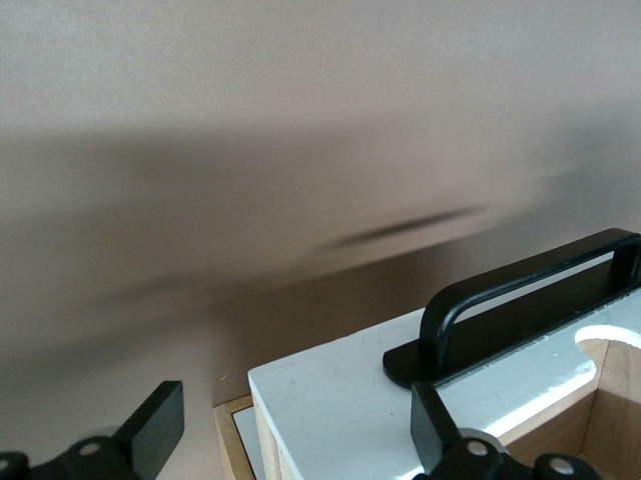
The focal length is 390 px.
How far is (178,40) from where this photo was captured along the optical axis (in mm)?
225

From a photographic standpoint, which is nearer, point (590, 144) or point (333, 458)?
point (333, 458)

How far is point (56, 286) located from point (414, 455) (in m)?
0.225

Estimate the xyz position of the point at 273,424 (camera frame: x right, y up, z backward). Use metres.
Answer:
(-0.022, -0.080, -0.171)

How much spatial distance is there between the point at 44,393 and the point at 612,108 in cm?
60.7

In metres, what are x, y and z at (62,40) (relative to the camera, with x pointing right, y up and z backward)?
(-0.136, 0.107, -0.201)

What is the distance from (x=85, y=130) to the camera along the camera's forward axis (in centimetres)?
21.8

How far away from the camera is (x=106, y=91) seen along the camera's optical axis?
0.711 feet

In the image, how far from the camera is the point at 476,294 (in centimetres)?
19.4

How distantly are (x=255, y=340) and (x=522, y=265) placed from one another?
0.208 m

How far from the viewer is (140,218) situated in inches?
9.74

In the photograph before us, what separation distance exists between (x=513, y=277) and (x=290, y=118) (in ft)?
0.577

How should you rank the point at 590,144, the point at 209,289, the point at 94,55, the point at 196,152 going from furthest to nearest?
1. the point at 590,144
2. the point at 209,289
3. the point at 196,152
4. the point at 94,55

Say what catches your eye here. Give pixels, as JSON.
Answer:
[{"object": "handle", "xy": [530, 290]}]

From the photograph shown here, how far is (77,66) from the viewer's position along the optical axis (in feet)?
0.680

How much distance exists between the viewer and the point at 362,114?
0.297 meters

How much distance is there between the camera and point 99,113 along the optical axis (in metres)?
0.218

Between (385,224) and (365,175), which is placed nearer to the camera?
(365,175)
